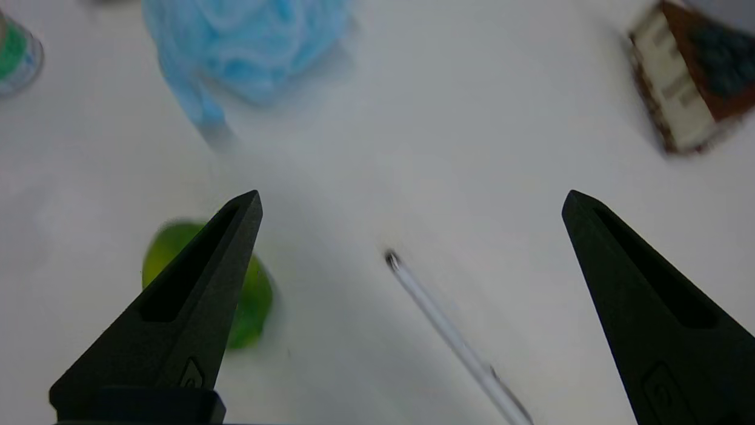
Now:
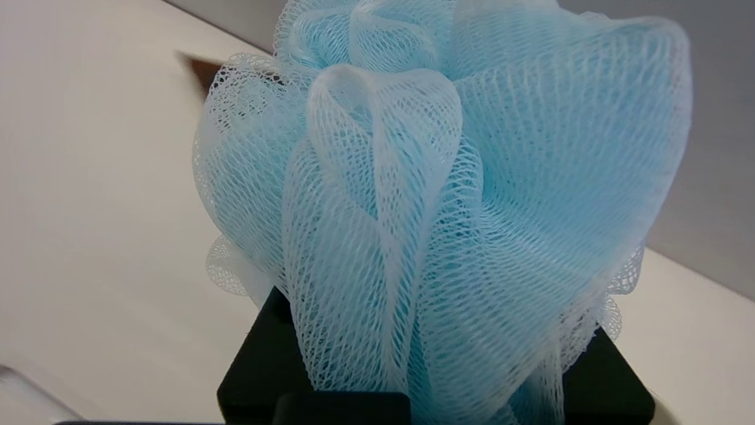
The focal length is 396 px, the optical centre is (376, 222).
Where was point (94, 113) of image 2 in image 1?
[490, 45]
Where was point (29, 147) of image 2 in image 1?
[429, 63]
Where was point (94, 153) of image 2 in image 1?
[485, 84]
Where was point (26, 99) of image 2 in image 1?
[430, 16]
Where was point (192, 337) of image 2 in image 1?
[560, 299]
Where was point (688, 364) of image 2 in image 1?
out of view
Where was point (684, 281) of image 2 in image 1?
out of view
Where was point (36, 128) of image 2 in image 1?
[437, 46]
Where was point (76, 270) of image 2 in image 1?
[458, 193]
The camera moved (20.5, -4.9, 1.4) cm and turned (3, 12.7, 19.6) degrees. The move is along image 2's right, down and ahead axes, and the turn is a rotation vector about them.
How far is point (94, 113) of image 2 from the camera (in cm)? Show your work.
In image 1: (490, 45)
Lens distortion: small
Without the rotation = (490, 45) rotated by (-3, -12.7, -19.6) degrees = (341, 60)
Shift in x = 341 - 94 = 247 px
Pixels from centre = 341 - 376 = -35 px
Depth = (focal length × move right - pixels from centre × move ahead) / shift = (396 × 20.5 - (-35) × 1.4) / 247 = (8118 - (-49)) / 247 = 8167 / 247 = 33.1 cm
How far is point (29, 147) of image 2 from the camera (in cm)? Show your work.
In image 1: (429, 63)
Lens distortion: small
Without the rotation = (429, 63) rotated by (-3, -12.7, -19.6) degrees = (290, 91)
Shift in x = 290 - 29 = 261 px
Pixels from centre = 290 - 376 = -86 px
Depth = (focal length × move right - pixels from centre × move ahead) / shift = (396 × 20.5 - (-86) × 1.4) / 261 = (8118 - (-120.4)) / 261 = 8238.4 / 261 = 31.6 cm
